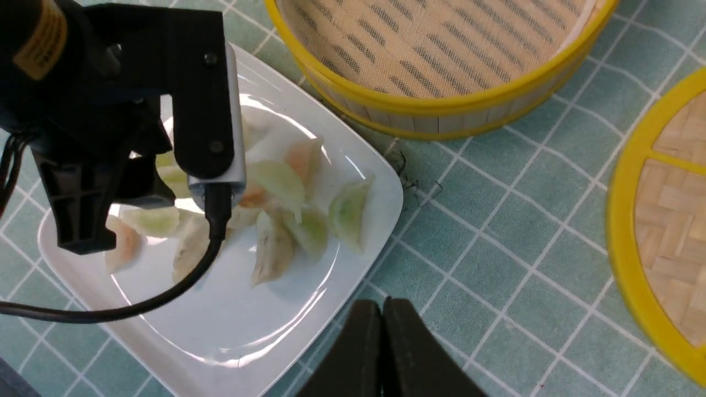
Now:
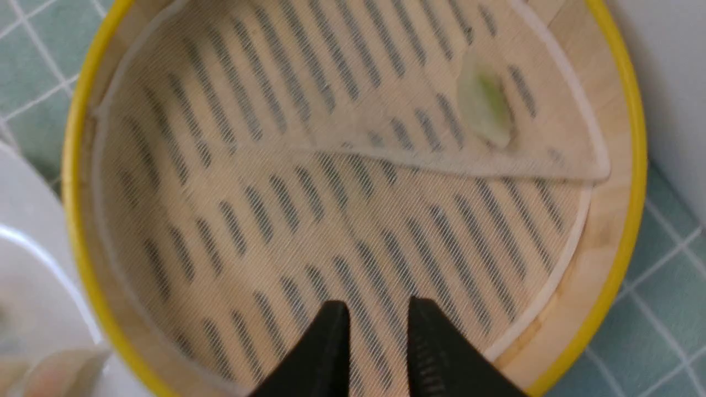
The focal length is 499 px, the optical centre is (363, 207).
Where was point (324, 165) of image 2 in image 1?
out of view
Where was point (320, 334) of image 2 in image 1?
on the gripper
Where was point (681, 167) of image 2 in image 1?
out of view
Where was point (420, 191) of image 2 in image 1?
out of view
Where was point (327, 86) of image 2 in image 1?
out of view
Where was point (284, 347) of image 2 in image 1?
[423, 92]
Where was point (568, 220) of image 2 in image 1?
out of view
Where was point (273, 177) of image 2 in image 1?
out of view
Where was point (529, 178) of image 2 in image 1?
out of view
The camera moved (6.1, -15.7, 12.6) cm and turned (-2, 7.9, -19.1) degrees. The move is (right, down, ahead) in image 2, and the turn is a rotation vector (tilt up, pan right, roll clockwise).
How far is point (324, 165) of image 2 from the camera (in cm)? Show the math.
Same point in image 1: out of view, so can't triangulate
Estimated depth ≈ 25.9 cm
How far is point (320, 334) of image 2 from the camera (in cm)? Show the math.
Same point in image 1: it moves with the camera, so can't triangulate
Estimated depth ≈ 9.6 cm
